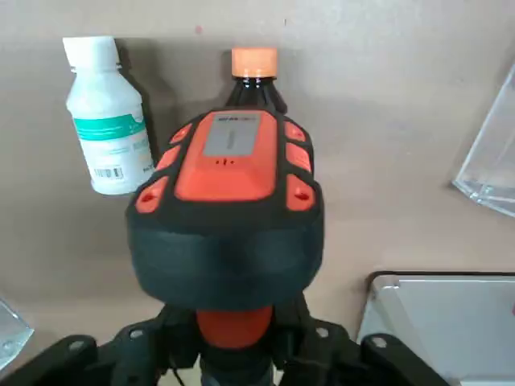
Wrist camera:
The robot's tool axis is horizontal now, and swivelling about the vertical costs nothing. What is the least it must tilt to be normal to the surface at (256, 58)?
about 83°
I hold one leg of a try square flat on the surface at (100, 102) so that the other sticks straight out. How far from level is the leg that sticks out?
about 66°
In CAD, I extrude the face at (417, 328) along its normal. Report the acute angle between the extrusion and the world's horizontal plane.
about 2°
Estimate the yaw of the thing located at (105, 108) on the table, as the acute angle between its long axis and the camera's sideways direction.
about 88°
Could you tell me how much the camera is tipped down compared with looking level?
about 62°
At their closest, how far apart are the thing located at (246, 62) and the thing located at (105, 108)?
about 2.5in
